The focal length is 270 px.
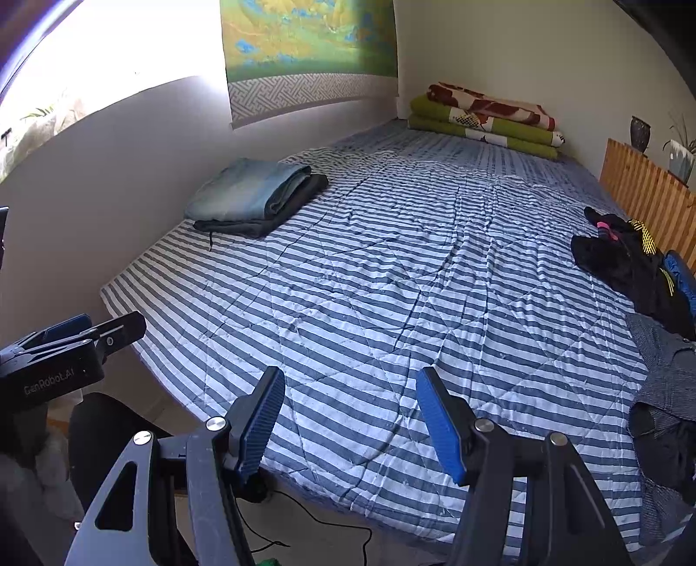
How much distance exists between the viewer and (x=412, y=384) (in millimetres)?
244

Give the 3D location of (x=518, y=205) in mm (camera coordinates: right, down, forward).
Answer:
(403, -225, 512)

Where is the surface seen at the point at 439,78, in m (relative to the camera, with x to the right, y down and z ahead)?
(0.568, -1.375, 1.162)

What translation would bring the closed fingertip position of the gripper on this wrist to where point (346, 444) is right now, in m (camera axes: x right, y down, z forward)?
(-0.002, 0.085, 0.077)

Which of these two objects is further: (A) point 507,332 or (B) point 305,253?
(B) point 305,253

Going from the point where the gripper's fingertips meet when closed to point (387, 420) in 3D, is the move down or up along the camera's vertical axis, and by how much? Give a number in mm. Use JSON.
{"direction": "down", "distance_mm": 69}

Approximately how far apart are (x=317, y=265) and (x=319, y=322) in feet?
0.36

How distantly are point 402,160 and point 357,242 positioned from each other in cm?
50.1

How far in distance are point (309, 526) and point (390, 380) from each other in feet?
1.94

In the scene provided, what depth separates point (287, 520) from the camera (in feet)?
1.73

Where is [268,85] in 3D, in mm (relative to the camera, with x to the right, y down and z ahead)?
(-251, -685, 626)

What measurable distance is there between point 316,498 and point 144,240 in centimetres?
70.4

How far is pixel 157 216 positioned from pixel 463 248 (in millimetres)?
725

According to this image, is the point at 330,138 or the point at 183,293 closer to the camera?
the point at 183,293

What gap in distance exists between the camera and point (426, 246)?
405 millimetres

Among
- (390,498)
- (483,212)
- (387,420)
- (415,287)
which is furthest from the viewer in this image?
(483,212)

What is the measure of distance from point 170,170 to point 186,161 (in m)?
0.06

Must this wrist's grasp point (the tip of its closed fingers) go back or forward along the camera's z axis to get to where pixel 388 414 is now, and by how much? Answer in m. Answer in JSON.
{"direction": "forward", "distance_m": 0.095}

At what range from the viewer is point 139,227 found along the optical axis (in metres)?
0.53

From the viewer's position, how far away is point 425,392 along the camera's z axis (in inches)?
4.16

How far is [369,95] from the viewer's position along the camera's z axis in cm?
108.6

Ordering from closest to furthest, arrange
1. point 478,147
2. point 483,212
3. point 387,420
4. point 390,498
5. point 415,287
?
1. point 390,498
2. point 387,420
3. point 415,287
4. point 483,212
5. point 478,147

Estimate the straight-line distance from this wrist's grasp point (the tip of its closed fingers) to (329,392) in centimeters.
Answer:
12.9

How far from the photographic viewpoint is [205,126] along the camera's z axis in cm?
57.0

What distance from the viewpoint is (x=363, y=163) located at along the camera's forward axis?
771 mm

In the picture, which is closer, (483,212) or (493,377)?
(493,377)

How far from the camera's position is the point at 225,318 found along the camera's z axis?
0.33m
